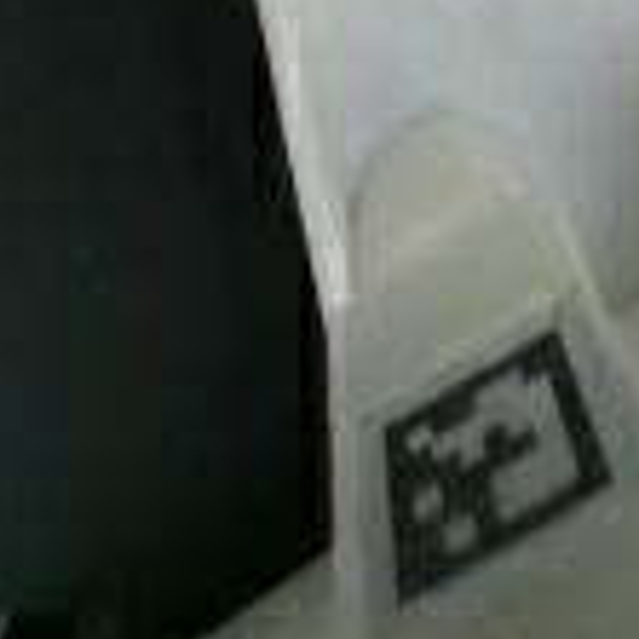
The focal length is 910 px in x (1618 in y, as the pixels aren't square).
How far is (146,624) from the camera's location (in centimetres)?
16.5

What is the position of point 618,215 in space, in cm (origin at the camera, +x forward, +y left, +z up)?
(15.1, -5.1, 1.0)

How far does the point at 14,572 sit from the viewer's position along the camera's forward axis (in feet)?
0.535

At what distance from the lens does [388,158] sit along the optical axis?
0.145 m

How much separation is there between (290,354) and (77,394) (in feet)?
0.113

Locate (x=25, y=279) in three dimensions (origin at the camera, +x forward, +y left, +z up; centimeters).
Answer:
(15.2, 4.6, 0.4)

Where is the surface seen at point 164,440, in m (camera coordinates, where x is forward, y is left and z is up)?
(0.158, 0.025, -0.011)

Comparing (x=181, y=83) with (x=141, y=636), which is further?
(x=141, y=636)

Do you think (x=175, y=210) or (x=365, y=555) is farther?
(x=175, y=210)

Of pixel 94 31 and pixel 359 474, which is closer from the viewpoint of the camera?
pixel 359 474

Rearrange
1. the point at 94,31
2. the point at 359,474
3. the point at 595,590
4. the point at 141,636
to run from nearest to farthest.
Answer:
the point at 595,590
the point at 359,474
the point at 94,31
the point at 141,636

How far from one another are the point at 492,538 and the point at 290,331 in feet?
0.244

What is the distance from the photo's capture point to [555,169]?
14.9cm

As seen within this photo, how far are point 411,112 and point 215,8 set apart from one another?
0.032 m

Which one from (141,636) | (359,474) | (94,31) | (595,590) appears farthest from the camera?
(141,636)

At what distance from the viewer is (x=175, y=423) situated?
157 mm

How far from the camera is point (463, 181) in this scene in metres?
0.130

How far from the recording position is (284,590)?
0.161 meters

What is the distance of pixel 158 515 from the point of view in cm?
16.1

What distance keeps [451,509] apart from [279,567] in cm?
7.9

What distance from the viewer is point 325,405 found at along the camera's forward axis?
0.514ft
